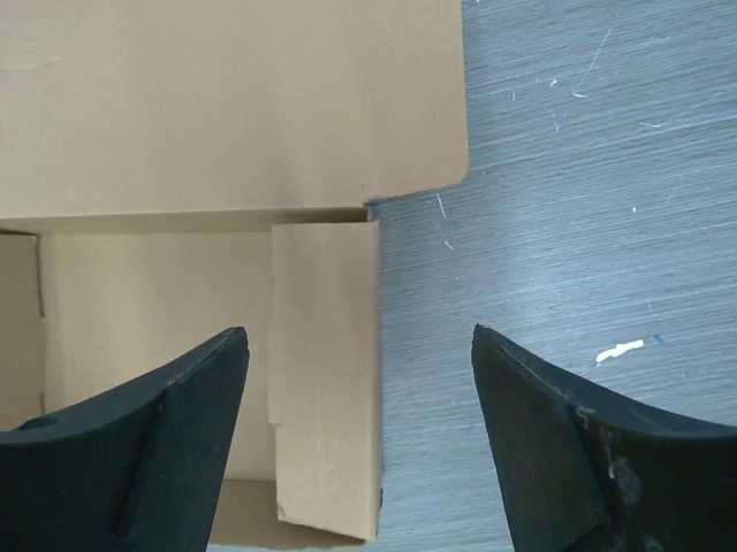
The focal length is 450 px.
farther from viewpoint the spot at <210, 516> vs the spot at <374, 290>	the spot at <374, 290>
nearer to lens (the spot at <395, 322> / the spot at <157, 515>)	the spot at <157, 515>
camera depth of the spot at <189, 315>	12.6 in
